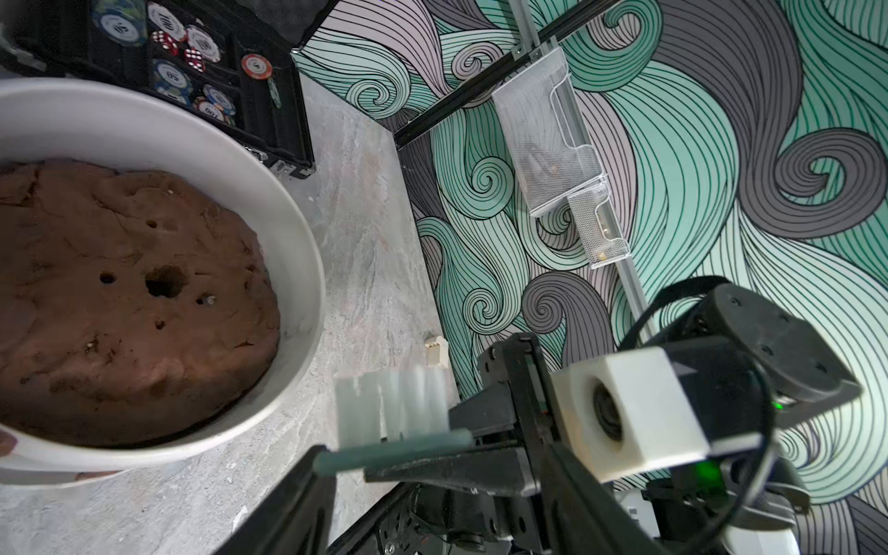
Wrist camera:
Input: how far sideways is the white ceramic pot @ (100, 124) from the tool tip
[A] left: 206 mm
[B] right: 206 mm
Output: [A] left: 206 mm
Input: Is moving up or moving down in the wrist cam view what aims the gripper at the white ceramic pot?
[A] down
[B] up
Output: [B] up
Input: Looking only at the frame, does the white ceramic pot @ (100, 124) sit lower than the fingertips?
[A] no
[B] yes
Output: [A] no
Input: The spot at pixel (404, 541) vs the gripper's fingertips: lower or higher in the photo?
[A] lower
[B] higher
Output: [A] lower
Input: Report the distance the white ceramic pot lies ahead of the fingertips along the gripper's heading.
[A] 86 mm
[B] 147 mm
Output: [B] 147 mm
